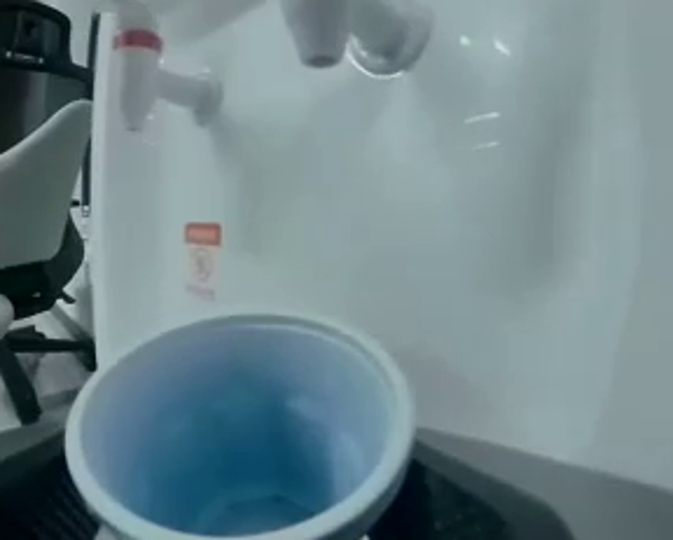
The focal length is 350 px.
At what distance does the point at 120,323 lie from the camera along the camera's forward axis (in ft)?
0.66

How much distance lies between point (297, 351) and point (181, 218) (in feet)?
0.47

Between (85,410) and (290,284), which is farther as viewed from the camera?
(290,284)

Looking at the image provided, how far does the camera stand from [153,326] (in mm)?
207

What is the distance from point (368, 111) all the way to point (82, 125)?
20.36 inches

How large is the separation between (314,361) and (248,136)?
0.385 feet

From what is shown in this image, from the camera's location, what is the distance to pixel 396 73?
0.12 metres

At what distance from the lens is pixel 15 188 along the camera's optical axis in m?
0.30

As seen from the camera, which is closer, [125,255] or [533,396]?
[533,396]

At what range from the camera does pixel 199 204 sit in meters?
0.18

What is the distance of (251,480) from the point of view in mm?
92

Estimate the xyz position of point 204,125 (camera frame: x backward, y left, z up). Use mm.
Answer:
(-171, 69, 80)

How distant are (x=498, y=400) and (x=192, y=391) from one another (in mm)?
89

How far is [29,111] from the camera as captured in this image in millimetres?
616

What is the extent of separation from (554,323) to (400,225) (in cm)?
5.5

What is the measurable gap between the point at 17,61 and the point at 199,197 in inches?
34.59

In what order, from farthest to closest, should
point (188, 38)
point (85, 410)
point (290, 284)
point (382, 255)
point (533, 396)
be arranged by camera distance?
point (188, 38), point (290, 284), point (382, 255), point (533, 396), point (85, 410)

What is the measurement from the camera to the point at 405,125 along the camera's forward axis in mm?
116

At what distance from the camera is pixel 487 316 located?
107 mm

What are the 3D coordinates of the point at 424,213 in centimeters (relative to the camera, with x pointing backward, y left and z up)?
(-11.6, -2.9, 1.8)

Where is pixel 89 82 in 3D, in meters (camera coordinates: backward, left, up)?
(-0.737, 0.659, 0.532)

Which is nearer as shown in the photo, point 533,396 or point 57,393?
point 533,396

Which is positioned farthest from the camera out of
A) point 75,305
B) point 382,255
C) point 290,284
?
point 75,305
